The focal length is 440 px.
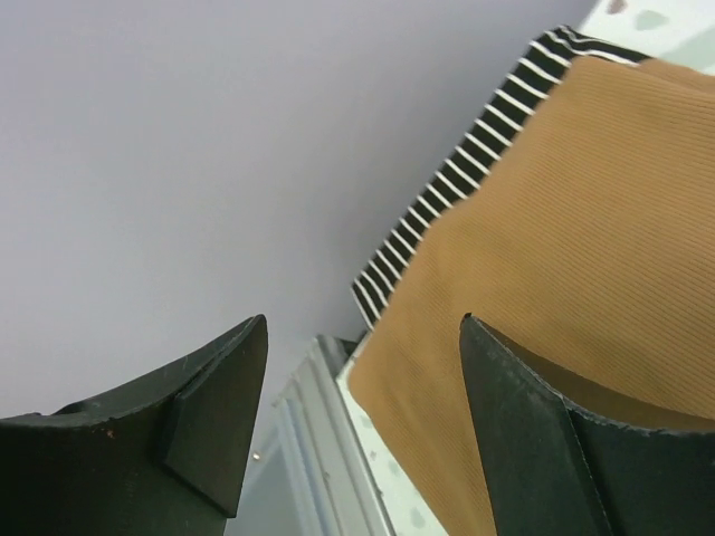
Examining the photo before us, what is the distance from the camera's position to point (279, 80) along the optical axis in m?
0.238

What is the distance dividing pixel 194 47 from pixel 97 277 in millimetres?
153

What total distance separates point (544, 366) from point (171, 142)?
22.4 cm

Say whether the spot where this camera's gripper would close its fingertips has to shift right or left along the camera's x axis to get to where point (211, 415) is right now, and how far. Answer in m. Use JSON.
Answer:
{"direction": "left", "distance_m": 0.032}

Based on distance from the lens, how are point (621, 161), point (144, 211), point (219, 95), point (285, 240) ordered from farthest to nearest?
point (285, 240), point (144, 211), point (219, 95), point (621, 161)

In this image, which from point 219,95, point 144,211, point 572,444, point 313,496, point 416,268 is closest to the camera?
point 572,444

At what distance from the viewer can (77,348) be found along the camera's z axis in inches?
11.89

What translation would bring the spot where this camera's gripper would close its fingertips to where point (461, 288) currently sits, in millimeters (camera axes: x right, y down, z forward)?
(41, -12, 34)

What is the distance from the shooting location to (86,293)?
10.94 inches

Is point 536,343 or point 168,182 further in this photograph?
point 168,182

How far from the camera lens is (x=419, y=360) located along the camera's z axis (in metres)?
0.196

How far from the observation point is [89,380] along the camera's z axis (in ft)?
1.058

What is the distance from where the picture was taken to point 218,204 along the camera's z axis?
0.270 meters

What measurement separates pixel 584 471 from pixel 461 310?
0.118 meters

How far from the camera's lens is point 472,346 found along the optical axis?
133mm

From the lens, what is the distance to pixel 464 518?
6.60 inches

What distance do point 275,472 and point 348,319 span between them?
154mm

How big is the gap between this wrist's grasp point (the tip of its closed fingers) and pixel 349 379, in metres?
0.096

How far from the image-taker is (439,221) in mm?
202

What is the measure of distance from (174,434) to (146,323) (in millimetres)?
259

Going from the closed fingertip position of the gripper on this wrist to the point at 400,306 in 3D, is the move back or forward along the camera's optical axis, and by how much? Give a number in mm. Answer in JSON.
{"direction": "forward", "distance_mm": 61}

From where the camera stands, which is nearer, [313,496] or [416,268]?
[416,268]

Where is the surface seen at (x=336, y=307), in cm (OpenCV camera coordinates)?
(-2.4, 2.6, 35.7)

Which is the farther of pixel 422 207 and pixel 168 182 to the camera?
pixel 422 207

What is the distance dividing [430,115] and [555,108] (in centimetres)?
11.3

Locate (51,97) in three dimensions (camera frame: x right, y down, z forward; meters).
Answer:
(-0.151, -0.085, 0.209)

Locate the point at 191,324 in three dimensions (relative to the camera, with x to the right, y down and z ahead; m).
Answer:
(-0.128, 0.036, 0.321)
